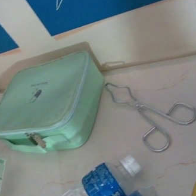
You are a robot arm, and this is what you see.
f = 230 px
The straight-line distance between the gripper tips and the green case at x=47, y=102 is 41.5 cm.
